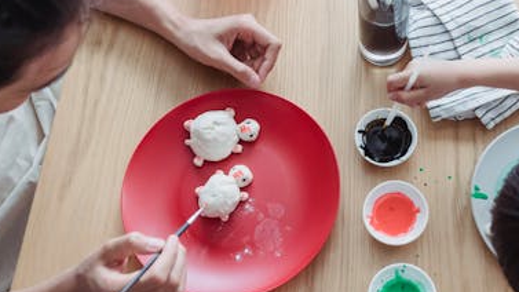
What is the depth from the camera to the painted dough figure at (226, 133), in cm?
95.4
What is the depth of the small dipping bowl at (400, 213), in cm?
89.9
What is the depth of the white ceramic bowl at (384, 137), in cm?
95.1
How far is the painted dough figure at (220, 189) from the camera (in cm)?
91.5
